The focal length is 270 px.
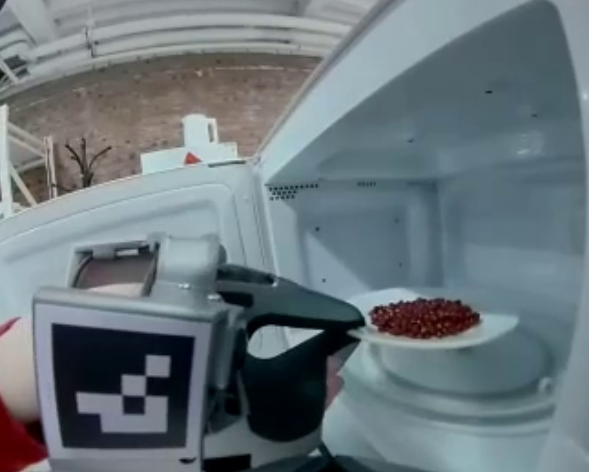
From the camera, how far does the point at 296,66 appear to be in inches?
87.08

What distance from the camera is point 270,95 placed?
2.152m

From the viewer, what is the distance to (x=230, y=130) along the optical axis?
2.060 meters

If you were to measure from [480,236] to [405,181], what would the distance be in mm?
120

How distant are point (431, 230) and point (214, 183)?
0.919 feet

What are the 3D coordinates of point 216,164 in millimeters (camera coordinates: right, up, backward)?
(-77, 72, -281)

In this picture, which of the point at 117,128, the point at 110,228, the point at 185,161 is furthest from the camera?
the point at 117,128

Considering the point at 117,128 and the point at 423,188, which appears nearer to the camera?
the point at 423,188

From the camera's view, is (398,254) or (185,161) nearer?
(398,254)

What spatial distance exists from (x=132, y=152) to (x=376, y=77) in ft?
7.160

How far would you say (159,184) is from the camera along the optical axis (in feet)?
0.881

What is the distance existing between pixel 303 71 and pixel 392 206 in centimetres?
229.1

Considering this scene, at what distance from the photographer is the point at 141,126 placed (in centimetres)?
188.8

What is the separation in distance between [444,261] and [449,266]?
0.036 feet

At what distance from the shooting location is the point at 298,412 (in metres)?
0.125

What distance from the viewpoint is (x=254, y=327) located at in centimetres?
14.6

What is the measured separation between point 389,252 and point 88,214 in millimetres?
348

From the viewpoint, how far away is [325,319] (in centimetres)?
15.7

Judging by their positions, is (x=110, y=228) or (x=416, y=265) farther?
(x=416, y=265)

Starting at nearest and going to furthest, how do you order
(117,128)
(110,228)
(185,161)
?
(110,228) < (185,161) < (117,128)

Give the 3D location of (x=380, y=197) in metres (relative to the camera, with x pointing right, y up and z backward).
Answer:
(0.104, 0.050, -0.339)

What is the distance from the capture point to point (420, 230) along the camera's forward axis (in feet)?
1.178

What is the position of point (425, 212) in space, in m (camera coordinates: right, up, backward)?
(0.176, 0.039, -0.357)
